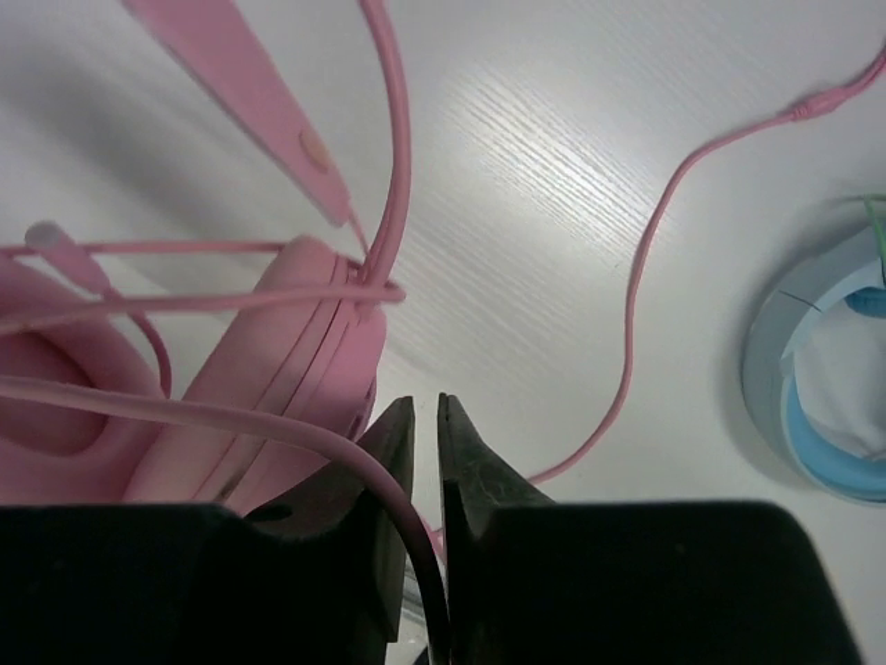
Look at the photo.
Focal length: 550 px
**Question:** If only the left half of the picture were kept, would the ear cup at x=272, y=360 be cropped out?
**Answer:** no

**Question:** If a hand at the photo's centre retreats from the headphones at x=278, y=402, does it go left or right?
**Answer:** right

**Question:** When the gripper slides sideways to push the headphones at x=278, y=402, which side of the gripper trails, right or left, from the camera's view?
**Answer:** right

